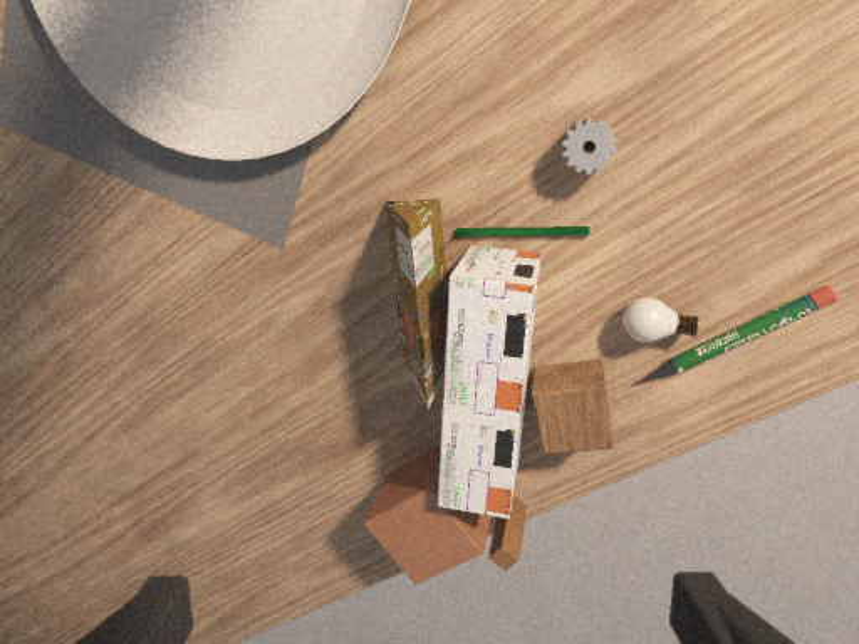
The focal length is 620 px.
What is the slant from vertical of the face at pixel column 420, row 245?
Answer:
1 deg
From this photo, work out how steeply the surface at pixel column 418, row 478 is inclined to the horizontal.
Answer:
90 deg
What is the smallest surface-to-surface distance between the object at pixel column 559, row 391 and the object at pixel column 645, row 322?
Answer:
25 mm
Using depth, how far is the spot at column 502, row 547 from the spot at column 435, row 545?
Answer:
42 mm
